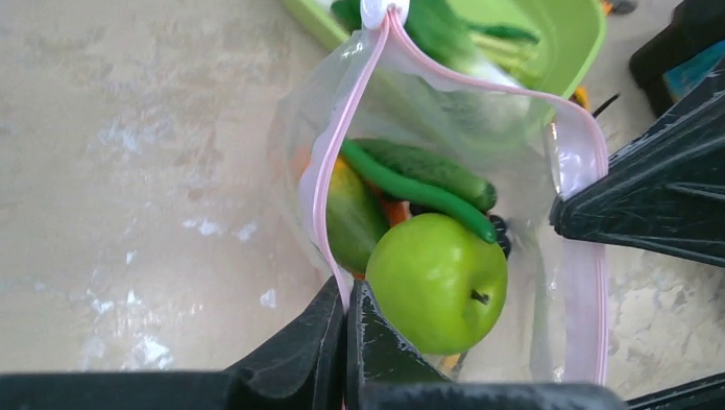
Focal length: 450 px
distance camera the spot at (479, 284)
8.6 in
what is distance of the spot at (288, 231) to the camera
18.1 in
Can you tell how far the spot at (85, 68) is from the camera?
17.8 in
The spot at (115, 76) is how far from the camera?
18.0 in
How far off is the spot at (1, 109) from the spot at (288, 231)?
11.5 in
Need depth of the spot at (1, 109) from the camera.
16.8 in
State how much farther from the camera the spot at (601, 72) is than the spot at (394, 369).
20.5 in
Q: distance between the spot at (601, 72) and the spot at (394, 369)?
25.4 in
